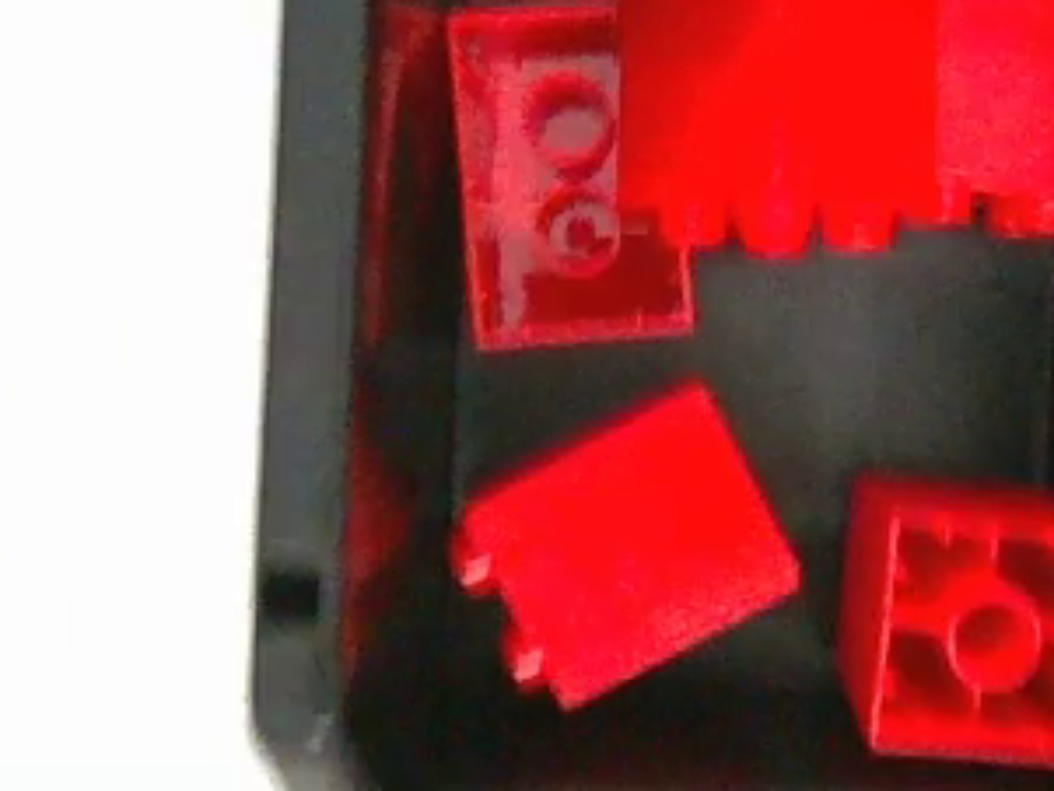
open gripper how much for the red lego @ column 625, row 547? 39 millimetres
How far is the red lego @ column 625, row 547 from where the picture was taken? 196 millimetres
